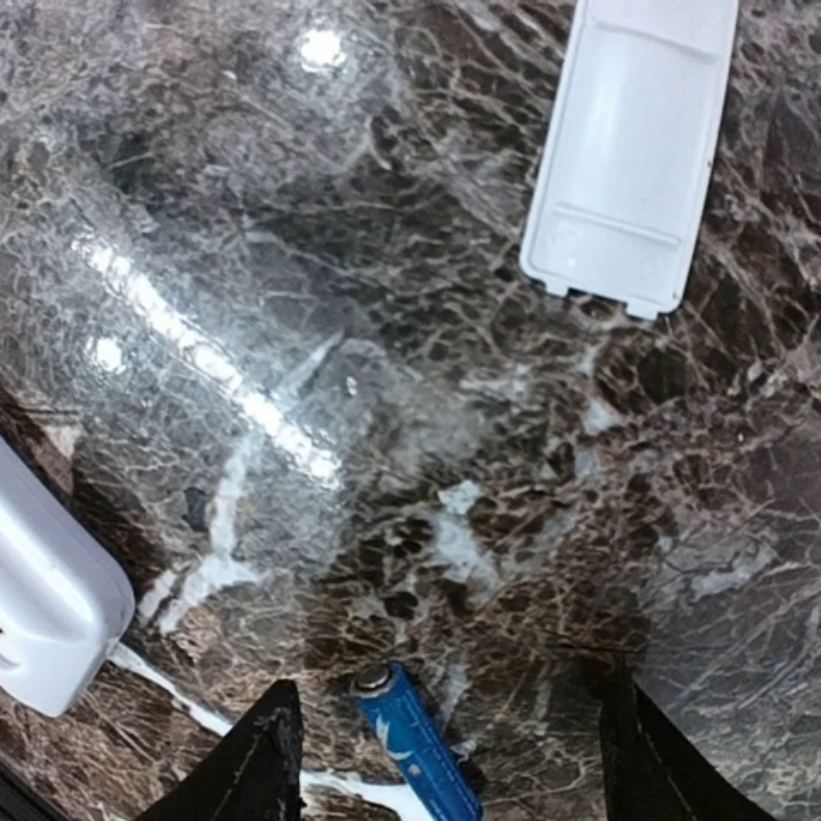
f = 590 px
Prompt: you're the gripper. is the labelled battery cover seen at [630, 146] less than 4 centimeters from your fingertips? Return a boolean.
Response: false

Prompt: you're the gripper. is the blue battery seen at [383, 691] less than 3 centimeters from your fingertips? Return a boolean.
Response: true

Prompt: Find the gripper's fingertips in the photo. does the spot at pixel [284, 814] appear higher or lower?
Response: lower

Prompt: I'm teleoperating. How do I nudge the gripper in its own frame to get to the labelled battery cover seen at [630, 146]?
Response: 2.5 centimeters right, 8.9 centimeters up, 2.2 centimeters forward

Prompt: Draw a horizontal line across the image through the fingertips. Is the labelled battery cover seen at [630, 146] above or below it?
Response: above

